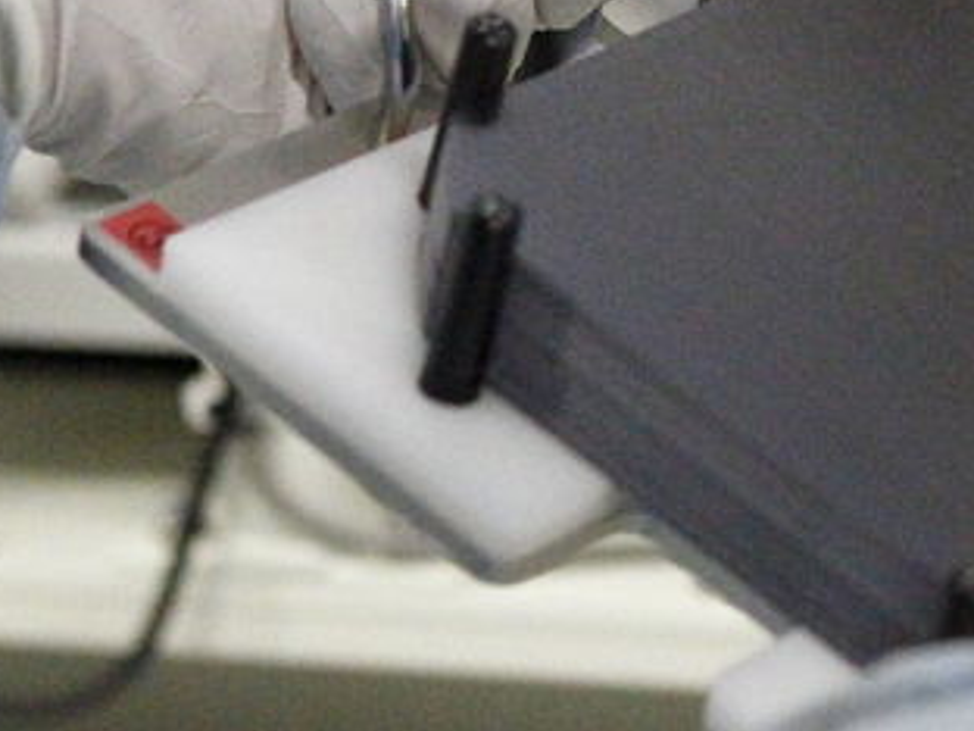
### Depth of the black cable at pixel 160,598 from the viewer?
0.948 m

